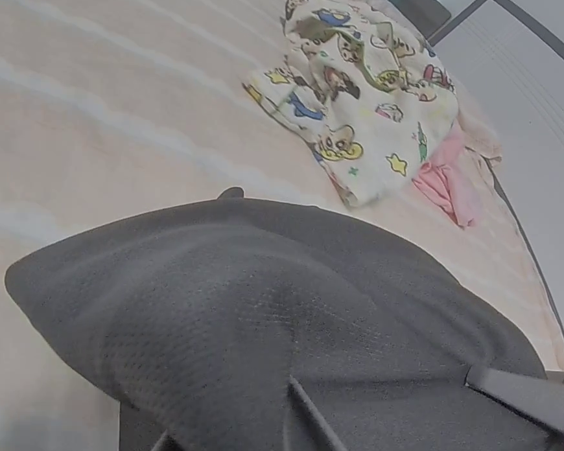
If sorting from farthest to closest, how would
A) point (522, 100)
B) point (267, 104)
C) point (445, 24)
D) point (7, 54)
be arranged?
point (445, 24)
point (522, 100)
point (267, 104)
point (7, 54)

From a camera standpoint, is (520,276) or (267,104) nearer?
(267,104)

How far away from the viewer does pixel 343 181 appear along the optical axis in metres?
0.28

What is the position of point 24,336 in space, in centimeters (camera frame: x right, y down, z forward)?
(-9.1, 4.2, 9.8)

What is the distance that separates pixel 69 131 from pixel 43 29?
8.7 centimetres

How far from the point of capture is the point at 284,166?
25.5 cm

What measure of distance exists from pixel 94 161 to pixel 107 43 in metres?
0.10

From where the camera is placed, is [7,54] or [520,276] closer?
[7,54]

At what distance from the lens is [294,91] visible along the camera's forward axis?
0.29 meters

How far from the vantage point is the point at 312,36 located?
36.7cm

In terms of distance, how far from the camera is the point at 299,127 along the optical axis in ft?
0.93

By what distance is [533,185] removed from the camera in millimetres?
823

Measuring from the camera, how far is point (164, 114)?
0.20 m

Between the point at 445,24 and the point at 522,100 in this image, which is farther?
the point at 445,24

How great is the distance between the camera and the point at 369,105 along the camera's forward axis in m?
0.32

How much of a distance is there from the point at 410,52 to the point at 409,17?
127.1 centimetres

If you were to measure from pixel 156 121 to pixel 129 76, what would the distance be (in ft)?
0.13

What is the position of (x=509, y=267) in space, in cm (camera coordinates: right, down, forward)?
(48.1, 9.2, 64.1)

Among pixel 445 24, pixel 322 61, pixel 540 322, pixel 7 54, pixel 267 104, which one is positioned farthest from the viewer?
pixel 445 24

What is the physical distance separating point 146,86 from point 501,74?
120.8 centimetres

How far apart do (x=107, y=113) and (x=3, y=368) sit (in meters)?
0.14

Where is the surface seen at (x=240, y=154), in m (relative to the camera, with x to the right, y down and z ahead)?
(-0.028, -0.049, 0.227)

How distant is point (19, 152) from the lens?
0.404 feet
